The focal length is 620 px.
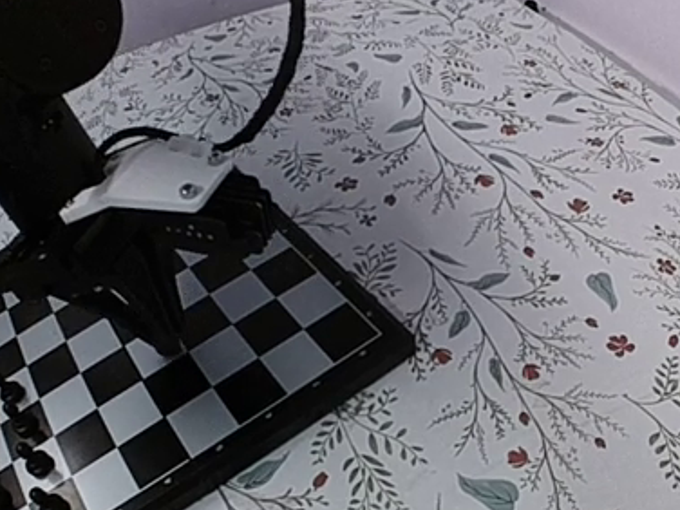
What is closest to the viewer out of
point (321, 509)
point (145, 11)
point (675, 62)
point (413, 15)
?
point (321, 509)

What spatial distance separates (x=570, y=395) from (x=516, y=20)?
0.490 m

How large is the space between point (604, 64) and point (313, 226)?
364 millimetres

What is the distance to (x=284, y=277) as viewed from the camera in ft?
1.274

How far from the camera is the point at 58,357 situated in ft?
1.194

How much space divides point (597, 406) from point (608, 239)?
13.6cm

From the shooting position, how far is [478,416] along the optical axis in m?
0.322

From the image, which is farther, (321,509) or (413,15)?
(413,15)

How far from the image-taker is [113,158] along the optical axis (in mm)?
282

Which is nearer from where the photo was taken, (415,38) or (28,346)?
(28,346)

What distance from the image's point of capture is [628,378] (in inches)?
12.76

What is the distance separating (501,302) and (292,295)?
13.0 centimetres

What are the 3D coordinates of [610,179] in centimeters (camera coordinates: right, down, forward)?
(20.9, -6.1, 44.5)

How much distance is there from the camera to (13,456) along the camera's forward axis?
31.5cm

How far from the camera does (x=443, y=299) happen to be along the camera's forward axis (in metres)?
0.383

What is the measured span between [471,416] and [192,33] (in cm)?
60.2

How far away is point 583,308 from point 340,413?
0.539 feet

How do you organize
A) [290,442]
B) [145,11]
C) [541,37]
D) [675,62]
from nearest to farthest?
1. [290,442]
2. [675,62]
3. [541,37]
4. [145,11]

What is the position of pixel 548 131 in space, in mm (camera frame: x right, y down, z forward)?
(176, -107, 498)

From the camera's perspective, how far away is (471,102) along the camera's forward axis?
53.7 centimetres

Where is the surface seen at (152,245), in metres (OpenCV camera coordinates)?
(-0.092, -0.006, 0.296)

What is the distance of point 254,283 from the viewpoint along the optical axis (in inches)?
15.28

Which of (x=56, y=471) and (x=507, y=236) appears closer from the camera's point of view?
(x=56, y=471)
